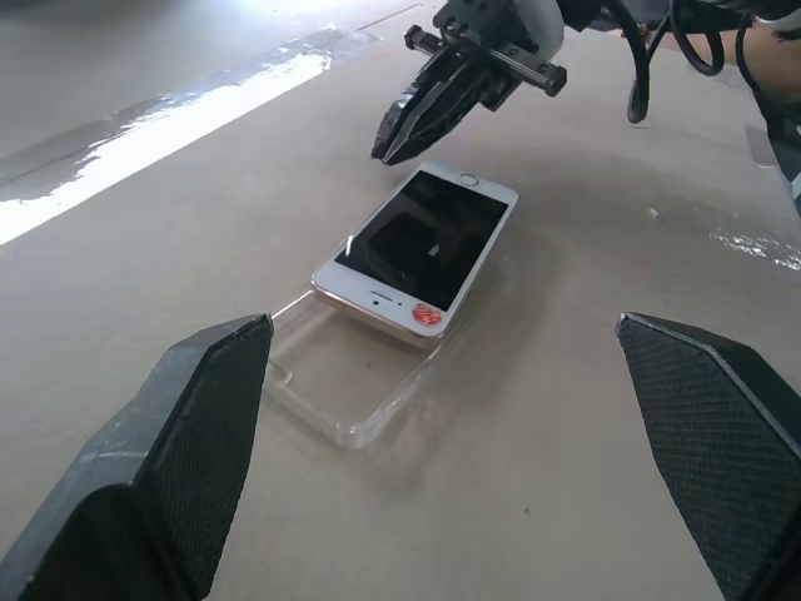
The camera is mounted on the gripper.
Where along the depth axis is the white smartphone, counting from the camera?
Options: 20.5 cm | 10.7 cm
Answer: 20.5 cm
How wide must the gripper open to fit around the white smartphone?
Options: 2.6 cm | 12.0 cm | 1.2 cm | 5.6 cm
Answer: 5.6 cm
